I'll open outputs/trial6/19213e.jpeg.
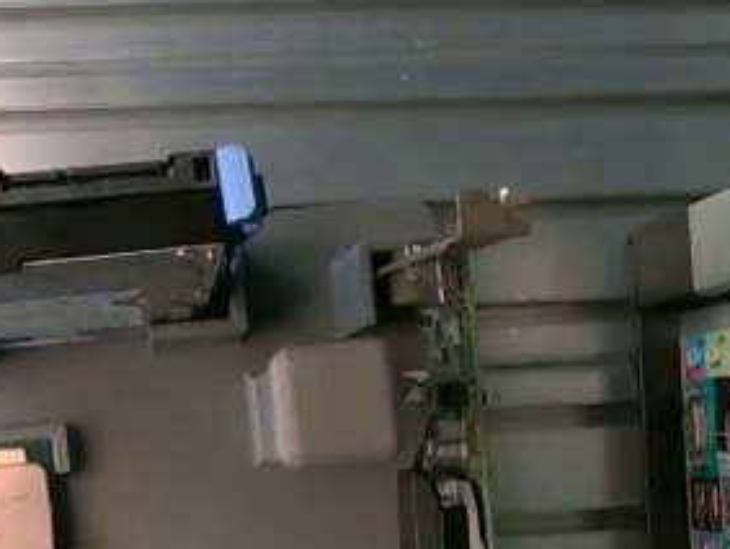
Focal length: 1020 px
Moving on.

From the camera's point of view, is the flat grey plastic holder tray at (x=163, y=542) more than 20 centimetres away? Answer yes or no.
yes
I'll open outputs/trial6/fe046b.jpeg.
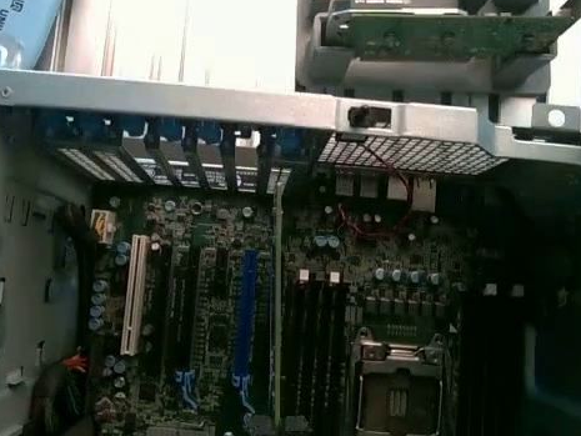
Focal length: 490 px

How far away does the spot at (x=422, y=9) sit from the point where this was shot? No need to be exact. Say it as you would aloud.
thirty-four centimetres
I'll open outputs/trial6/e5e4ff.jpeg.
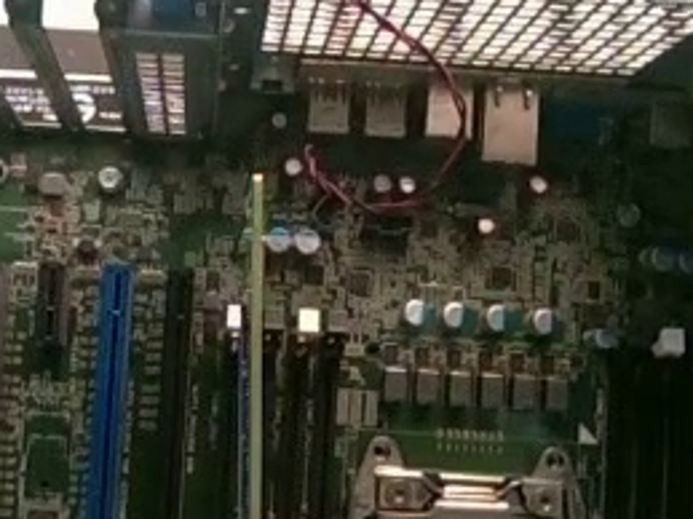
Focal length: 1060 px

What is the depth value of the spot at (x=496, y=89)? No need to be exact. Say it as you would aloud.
thirty-three centimetres
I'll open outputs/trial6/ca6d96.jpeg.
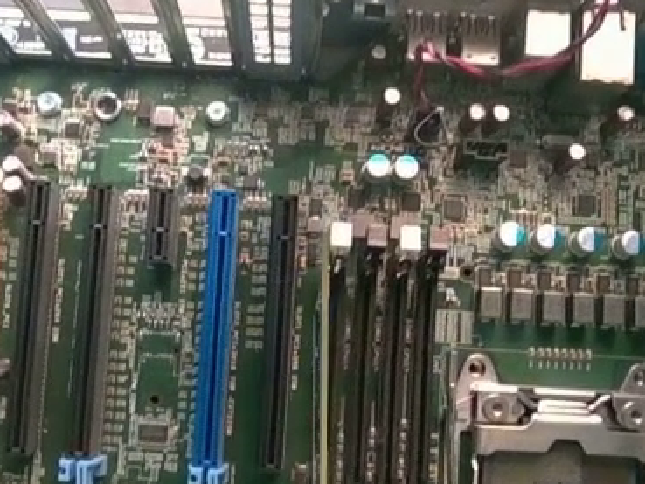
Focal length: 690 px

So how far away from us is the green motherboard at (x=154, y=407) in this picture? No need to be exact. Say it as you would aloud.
twenty-two centimetres
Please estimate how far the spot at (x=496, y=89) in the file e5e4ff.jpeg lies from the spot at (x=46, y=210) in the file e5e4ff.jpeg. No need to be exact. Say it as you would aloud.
fifteen centimetres
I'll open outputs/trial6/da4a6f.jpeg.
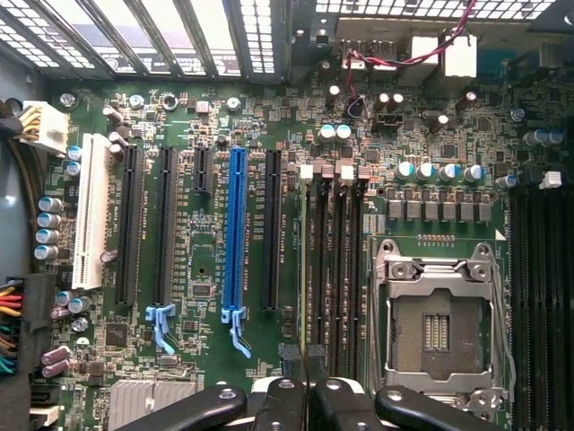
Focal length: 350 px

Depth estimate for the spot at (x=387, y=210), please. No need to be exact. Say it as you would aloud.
twenty-one centimetres
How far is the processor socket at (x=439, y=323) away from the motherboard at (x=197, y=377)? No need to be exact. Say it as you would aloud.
fourteen centimetres
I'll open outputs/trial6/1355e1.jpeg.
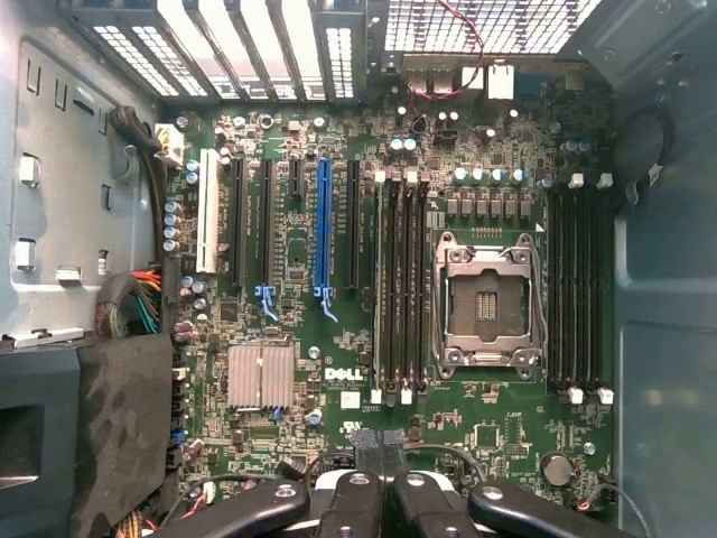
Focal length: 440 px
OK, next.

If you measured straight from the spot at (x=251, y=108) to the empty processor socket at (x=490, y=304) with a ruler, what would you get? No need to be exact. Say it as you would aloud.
twenty-two centimetres
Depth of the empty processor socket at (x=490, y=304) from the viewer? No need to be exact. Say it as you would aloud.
thirty-one centimetres
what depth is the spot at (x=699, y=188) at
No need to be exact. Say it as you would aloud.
twenty-four centimetres
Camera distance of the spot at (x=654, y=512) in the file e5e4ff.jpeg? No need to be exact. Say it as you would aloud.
thirty-five centimetres
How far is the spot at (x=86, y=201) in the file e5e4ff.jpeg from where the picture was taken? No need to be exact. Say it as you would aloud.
thirty-four centimetres
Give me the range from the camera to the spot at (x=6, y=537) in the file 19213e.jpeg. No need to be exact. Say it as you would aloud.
thirty-three centimetres
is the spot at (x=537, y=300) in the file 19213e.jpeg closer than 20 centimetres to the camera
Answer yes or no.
no
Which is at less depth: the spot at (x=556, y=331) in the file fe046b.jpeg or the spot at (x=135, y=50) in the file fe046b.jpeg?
the spot at (x=556, y=331) in the file fe046b.jpeg
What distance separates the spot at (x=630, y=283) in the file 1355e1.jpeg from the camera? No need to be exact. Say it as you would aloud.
thirty centimetres
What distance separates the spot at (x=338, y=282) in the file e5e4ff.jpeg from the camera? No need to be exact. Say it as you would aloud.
thirty-four centimetres
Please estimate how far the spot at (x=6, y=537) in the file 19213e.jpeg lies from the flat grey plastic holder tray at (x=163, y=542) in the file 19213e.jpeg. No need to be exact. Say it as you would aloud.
six centimetres
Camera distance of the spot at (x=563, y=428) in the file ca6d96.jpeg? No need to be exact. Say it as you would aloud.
twenty-two centimetres
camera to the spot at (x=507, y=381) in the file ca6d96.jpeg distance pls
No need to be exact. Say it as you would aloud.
twenty-three centimetres
